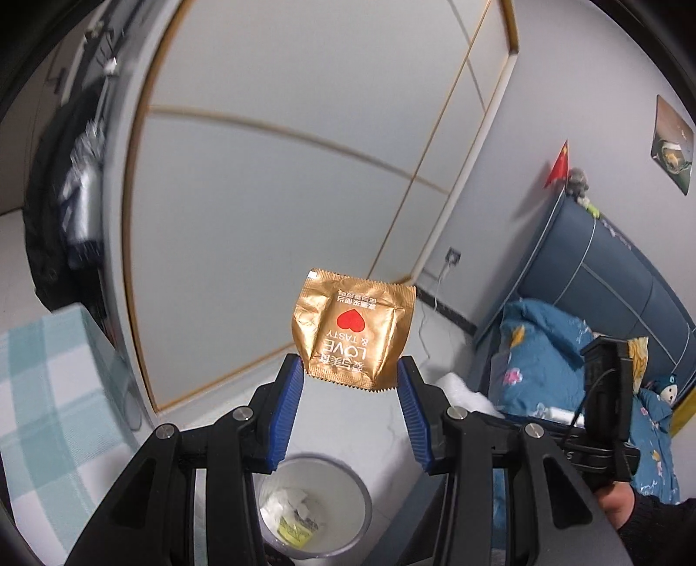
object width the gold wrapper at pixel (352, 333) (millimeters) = 53
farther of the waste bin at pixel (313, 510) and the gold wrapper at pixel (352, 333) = waste bin
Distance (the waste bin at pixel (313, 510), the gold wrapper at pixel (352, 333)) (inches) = 22.7
